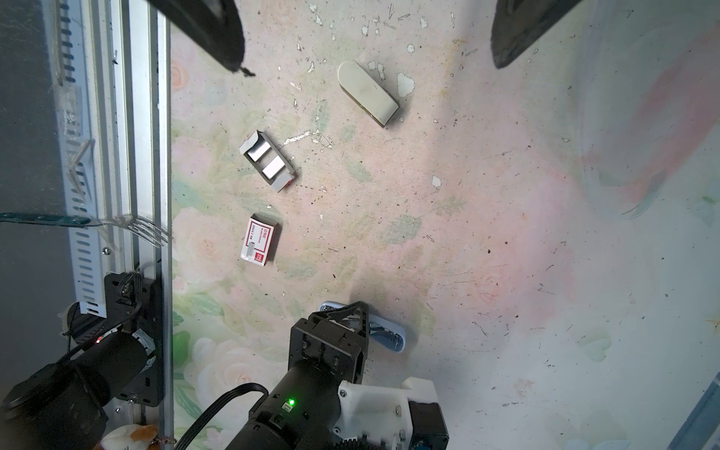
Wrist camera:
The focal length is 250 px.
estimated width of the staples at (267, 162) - 1.3 inches
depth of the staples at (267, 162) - 11.2 inches
